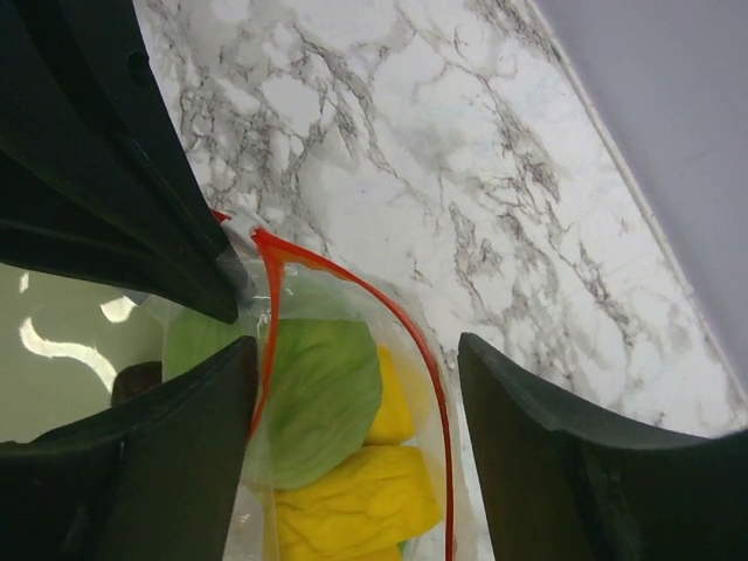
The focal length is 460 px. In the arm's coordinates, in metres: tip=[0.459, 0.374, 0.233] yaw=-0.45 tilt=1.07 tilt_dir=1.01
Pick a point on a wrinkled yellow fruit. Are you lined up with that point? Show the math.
Wrinkled yellow fruit: at (375, 501)
Spot straight below the gripper: (344, 349)
Offset right in the image ≈ 0.020 m
Offset up in the image ≈ -0.071 m
Image right, in the arm's axes = (cos(yaw), sin(yaw)) = (cos(-0.45), sin(-0.45)) = (0.900, -0.435)
Image up, in the arm's axes = (-sin(yaw), cos(yaw)) = (0.435, 0.900)
Move = offset right × image right + offset up × image up = 0.020 × (0.900, -0.435) + (-0.071) × (0.435, 0.900) = (-0.013, -0.073) m
Goal = tip + move = (0.459, 0.374) + (-0.013, -0.073) = (0.446, 0.301) m
Length of the move = √((-0.013)² + (-0.073)²) = 0.074 m
Lined up (within 0.02 m)? 0.074 ≥ 0.02, so no
